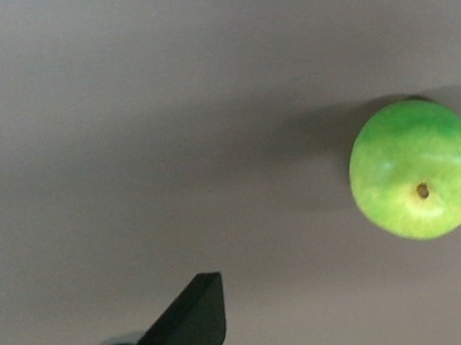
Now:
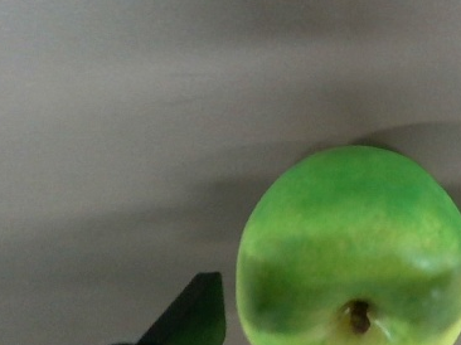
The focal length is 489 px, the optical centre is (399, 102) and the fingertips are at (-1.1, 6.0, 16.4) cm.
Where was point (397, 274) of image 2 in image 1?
[444, 165]
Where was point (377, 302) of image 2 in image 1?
[433, 181]
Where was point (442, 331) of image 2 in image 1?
out of view
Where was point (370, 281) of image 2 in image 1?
[429, 168]
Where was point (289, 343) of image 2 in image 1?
[386, 203]
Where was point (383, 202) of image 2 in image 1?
[435, 127]
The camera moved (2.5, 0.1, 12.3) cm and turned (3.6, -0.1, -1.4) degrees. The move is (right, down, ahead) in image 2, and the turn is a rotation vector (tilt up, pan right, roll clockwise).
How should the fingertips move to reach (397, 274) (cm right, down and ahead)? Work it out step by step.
Same point in image 1: (444, 165)
Lens distortion: small
Corrected for the turn = (444, 165) rotated by (-3.6, 0.1, 1.4) degrees = (443, 198)
Disparity in y = 198 - 274 = -76 px
Pixels from centre = 198 - 102 = 96 px
Depth = (focal length * move down - pixels from centre * move ahead) / disparity = (489 * 0.1 - 96 * 12.3) / (-76) = (48.9 - 1180.8) / (-76) = -1131.9 / (-76) = 14.9 cm
Right of the camera = (x - centre x) * depth / focal length = (397 - 399) * 14.9 / 489 = -0.1 cm
Down from the camera = (y - centre y) * depth / focal length = (274 - 102) * 14.9 / 489 = 5.2 cm
Offset = (right, down, depth) - fingertips = (-0.1, 5.2, 14.9) - (-1.1, 6.0, 16.4) = (1.0, -0.8, -1.5) cm
Between the fingers? yes
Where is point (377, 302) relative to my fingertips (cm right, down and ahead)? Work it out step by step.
Same point in image 1: (433, 181)
Lens distortion: small
Corrected for the turn = (433, 181) rotated by (-3.6, 0.1, 1.4) degrees = (432, 214)
Disparity in y = 214 - 302 = -88 px
Pixels from centre = 214 - 102 = 112 px
Depth = (focal length * move down - pixels from centre * move ahead) / disparity = (489 * 0.1 - 112 * 12.3) / (-88) = (48.9 - 1377.6) / (-88) = -1328.7 / (-88) = 15.1 cm
Right of the camera = (x - centre x) * depth / focal length = (377 - 399) * 15.1 / 489 = -0.7 cm
Down from the camera = (y - centre y) * depth / focal length = (302 - 102) * 15.1 / 489 = 6.2 cm
Offset = (right, down, depth) - fingertips = (-0.7, 6.2, 15.1) - (-1.1, 6.0, 16.4) = (0.4, 0.2, -1.3) cm
Between the fingers? yes
